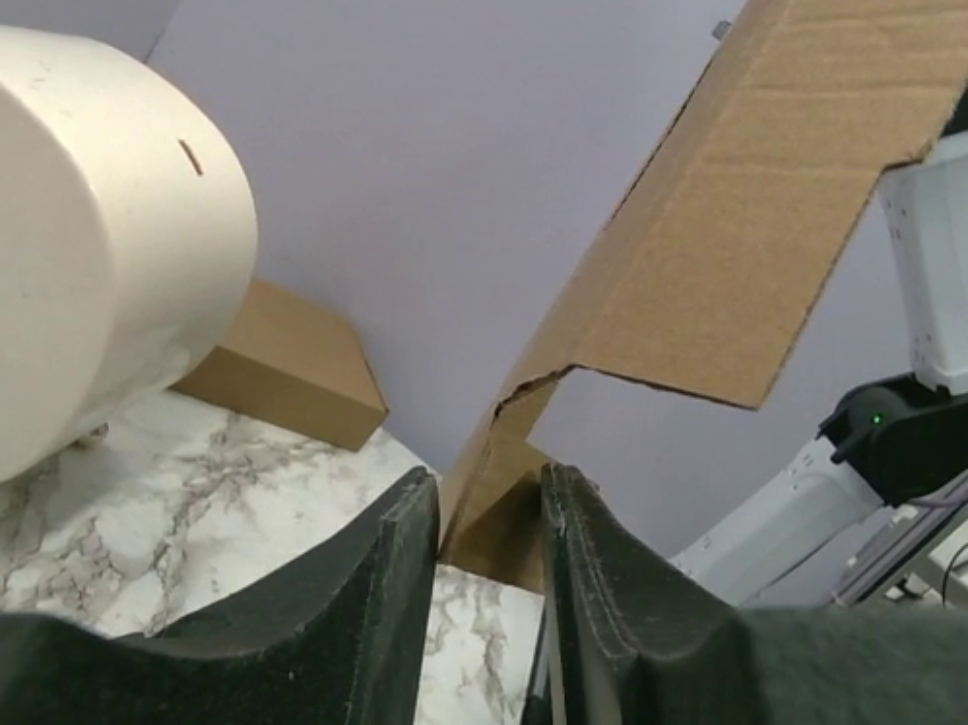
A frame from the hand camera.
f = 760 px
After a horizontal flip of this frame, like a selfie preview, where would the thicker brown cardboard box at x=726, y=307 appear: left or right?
left

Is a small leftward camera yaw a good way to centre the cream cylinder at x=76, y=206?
yes

